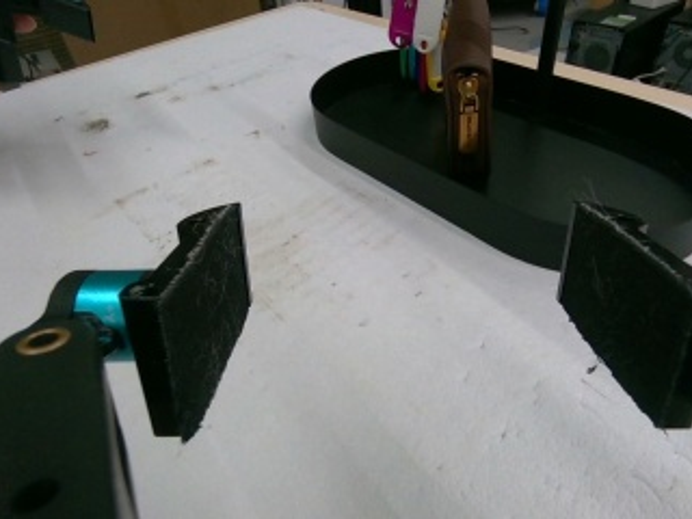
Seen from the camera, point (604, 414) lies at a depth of 178 mm.
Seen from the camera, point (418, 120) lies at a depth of 373 mm.
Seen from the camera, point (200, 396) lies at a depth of 85 mm.
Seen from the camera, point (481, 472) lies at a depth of 168 mm.
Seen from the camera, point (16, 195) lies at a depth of 353 mm.
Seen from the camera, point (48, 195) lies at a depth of 348 mm.
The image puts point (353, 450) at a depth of 180 mm.
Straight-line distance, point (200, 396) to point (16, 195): 351 mm.
